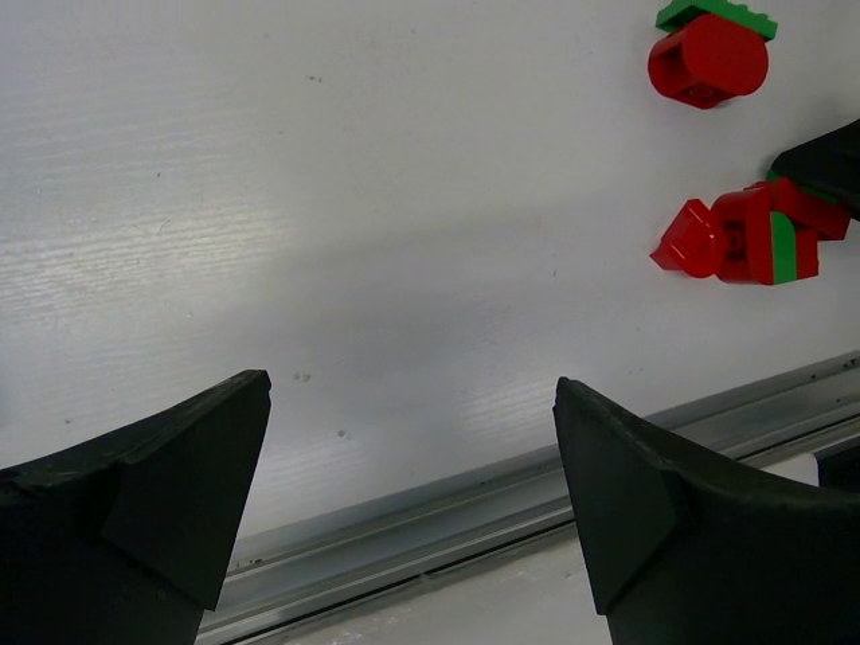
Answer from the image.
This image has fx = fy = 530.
the tiny green lego @ [669, 20] left-right offset from the jaws = Right by 15.1cm.
camera-to-tiny green lego @ [669, 20] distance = 32.0cm.
